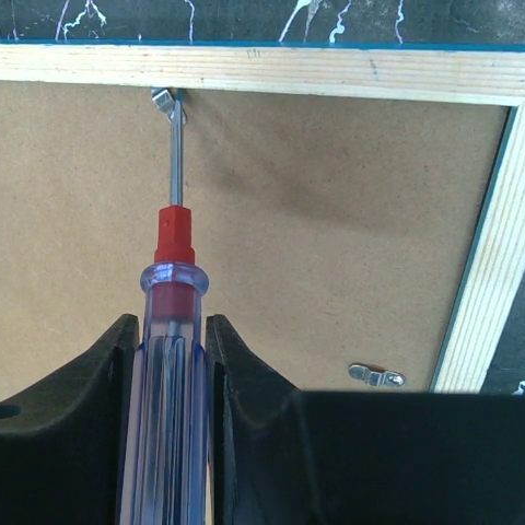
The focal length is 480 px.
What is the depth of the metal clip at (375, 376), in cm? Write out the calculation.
Real span ≈ 2.4 cm
Edge pixels: (348, 371), (405, 382)
Span in the image = √((405 - 348)² + (382 - 371)²) = 58 px
Depth = focal length · real span / span in the image = 480 · 2.4 / 58 = 19.9 cm
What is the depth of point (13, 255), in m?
0.265
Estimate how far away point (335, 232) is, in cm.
18.5
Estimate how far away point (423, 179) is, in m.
0.163
